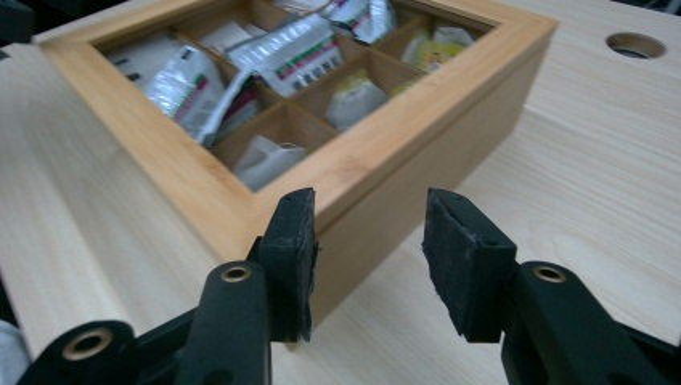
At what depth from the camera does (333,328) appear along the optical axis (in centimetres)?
18.8

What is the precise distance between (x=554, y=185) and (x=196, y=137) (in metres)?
0.233

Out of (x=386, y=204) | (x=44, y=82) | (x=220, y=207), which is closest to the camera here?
(x=220, y=207)

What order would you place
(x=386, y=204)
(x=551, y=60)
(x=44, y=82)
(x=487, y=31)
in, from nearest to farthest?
(x=386, y=204), (x=487, y=31), (x=551, y=60), (x=44, y=82)

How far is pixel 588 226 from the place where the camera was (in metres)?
0.215

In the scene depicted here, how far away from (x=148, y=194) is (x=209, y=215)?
0.530 feet

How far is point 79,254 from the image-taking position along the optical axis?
0.229 m

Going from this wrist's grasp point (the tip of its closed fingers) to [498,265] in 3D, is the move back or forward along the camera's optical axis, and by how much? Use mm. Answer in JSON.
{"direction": "back", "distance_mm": 42}

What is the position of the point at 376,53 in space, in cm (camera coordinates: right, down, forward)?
(2.3, -8.6, 21.7)

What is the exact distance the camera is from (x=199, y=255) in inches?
8.73

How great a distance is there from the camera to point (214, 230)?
4.82 inches

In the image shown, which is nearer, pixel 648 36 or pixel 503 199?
pixel 503 199

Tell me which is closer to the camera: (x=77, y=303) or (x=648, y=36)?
(x=77, y=303)

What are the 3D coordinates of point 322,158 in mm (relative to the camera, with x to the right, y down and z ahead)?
(-7, -14, 142)

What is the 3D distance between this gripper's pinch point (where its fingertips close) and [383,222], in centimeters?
6.6

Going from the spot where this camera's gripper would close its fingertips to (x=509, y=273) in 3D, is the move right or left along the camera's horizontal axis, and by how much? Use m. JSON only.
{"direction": "right", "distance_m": 0.026}

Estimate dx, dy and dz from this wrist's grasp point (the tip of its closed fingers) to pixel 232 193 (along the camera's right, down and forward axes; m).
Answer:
(-0.050, -0.006, 0.020)

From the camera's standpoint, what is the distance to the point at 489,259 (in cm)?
7.0

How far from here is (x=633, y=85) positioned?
0.298 m

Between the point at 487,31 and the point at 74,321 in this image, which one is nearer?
the point at 74,321

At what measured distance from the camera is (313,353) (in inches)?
7.11

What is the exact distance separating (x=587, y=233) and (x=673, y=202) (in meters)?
0.066

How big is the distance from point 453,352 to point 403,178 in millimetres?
92

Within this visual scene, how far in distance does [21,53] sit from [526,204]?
55.6 centimetres

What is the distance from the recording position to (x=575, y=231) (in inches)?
8.42

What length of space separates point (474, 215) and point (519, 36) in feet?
0.561

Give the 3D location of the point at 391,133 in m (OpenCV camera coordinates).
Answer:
(0.022, -0.025, 0.150)
